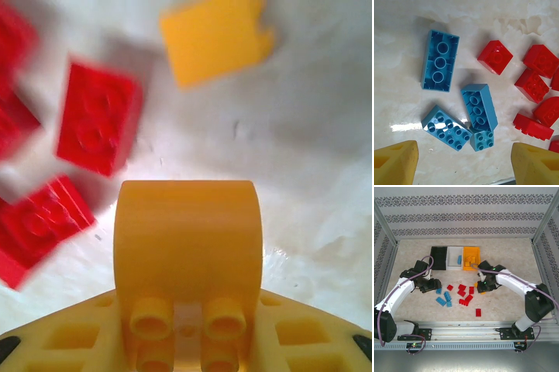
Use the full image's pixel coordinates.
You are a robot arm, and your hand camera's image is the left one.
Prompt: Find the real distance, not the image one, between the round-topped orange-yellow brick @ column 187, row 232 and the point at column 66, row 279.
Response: 161 millimetres

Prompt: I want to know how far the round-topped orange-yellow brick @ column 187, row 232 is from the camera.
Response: 71 millimetres

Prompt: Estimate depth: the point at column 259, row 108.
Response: 145 millimetres

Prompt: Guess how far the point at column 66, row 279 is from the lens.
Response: 201 millimetres

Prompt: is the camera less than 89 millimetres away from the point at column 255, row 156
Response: no

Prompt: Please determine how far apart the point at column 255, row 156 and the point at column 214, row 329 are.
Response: 99 millimetres

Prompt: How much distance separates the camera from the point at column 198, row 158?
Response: 158 millimetres

